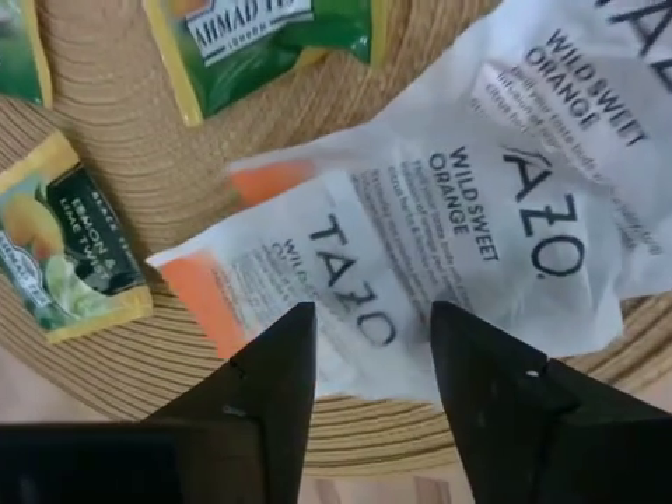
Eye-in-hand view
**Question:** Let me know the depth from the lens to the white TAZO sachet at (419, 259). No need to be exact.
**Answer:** 11 centimetres

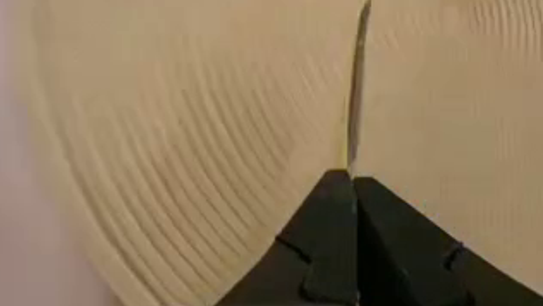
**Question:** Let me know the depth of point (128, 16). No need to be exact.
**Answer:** 21 centimetres

